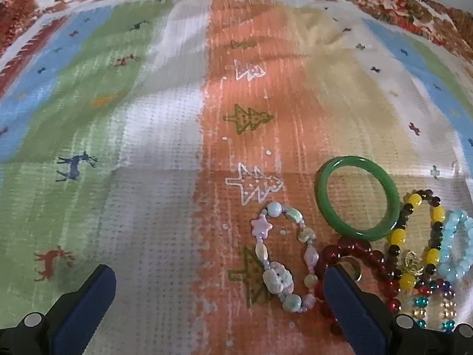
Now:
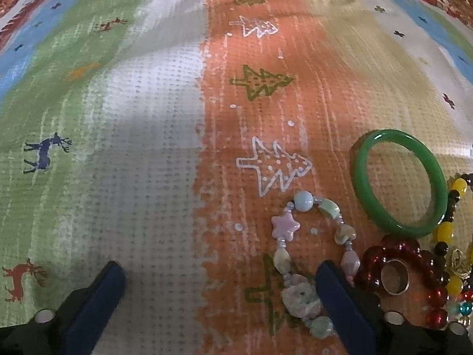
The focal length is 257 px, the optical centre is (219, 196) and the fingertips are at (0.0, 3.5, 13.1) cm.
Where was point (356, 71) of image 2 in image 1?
[327, 107]
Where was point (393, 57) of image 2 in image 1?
[363, 92]
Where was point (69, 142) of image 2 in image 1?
[96, 159]
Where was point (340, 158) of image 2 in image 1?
[307, 179]
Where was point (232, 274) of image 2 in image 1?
[219, 258]
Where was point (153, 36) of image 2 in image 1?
[162, 74]
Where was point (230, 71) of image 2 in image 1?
[224, 109]
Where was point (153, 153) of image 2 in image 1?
[163, 172]
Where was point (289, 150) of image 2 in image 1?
[266, 173]
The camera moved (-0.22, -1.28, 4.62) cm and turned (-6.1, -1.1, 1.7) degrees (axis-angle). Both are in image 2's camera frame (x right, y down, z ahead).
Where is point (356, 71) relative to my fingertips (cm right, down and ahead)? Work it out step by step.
In image 1: (327, 107)
Lens distortion: too large to triangulate
Depth ≈ 16.9 cm
Right of the camera ≈ 11.1 cm
Down from the camera ≈ -10.1 cm
Offset = (right, down, depth) - fingertips = (11.1, -10.1, 16.9) - (0.0, 3.5, 13.1) = (11.1, -13.6, 3.8) cm
Is that point where the fingertips would close? no
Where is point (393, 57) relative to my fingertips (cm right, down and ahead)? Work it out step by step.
In image 1: (363, 92)
Lens distortion: too large to triangulate
Depth ≈ 18.3 cm
Right of the camera ≈ 17.2 cm
Down from the camera ≈ -13.7 cm
Offset = (right, down, depth) - fingertips = (17.2, -13.7, 18.3) - (0.0, 3.5, 13.1) = (17.2, -17.2, 5.2) cm
Is that point where the fingertips would close? no
